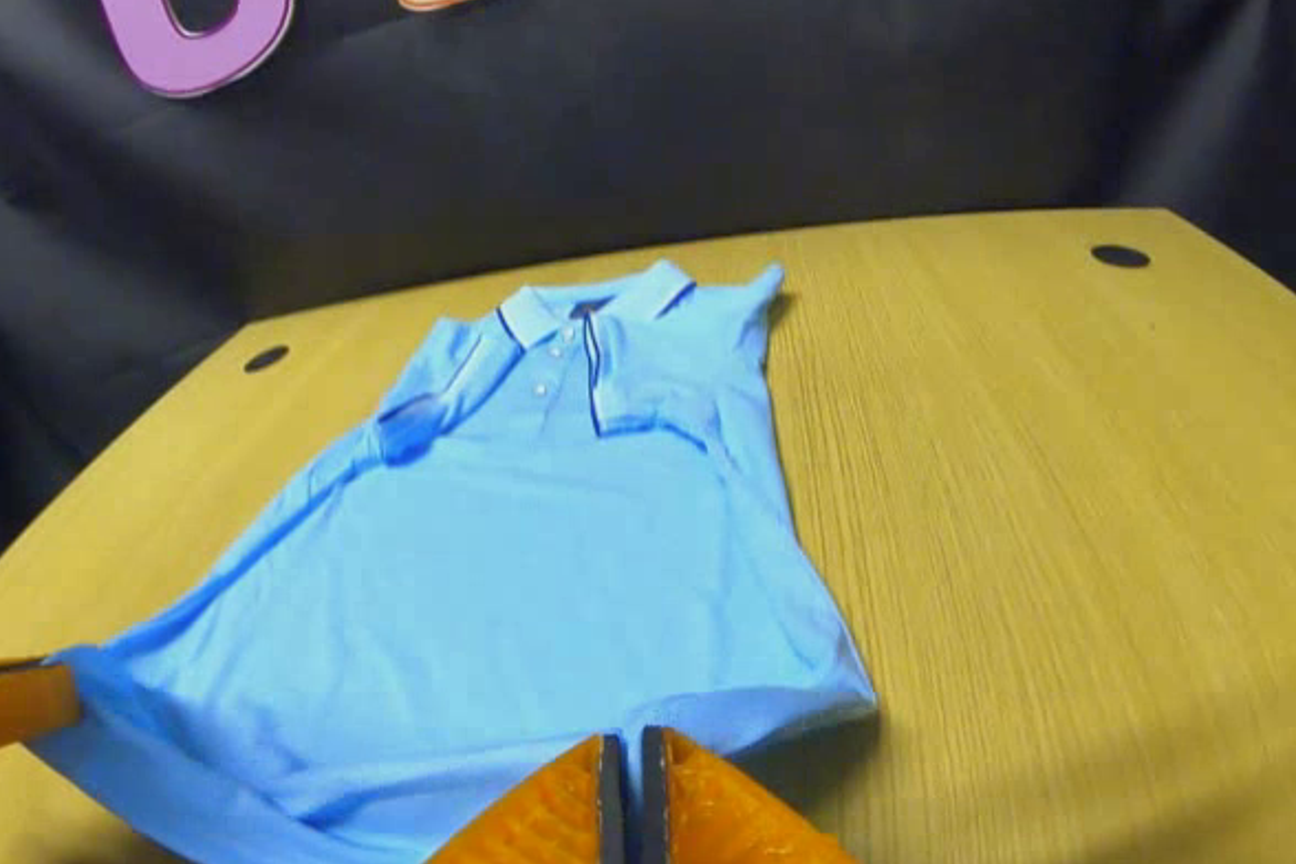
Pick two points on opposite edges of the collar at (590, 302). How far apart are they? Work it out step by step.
Real size ≈ 16.3 cm
Edges: (502, 322), (690, 281)
Apparent size = sqrt((690 - 502)^2 + (322 - 281)^2) = 192 px
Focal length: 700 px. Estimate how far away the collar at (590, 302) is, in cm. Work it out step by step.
Distance from the camera = focal length * real size / apparent size = 700 * 16.3 / 192 = 59.4 cm
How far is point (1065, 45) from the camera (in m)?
0.47
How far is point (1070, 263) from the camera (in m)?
0.49
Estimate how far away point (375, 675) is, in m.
0.30
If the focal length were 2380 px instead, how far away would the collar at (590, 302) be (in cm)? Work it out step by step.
Distance from the camera = focal length * real size / apparent size = 2380 * 16.3 / 192 = 202.1 cm
